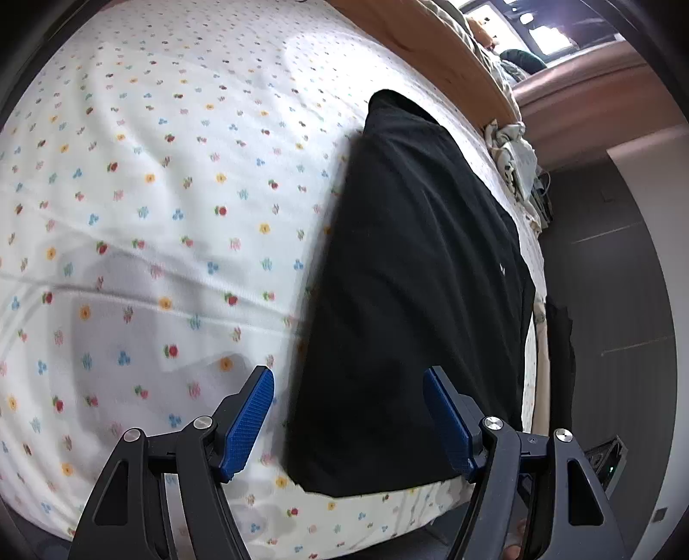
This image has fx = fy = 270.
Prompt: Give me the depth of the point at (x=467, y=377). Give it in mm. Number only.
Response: 171

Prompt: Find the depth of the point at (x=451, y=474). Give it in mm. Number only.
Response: 153

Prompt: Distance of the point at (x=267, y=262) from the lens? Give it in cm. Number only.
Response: 15

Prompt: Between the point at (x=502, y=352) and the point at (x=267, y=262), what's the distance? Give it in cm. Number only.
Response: 20

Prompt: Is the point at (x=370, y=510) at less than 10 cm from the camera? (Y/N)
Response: N

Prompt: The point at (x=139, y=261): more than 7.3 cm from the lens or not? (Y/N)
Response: Y

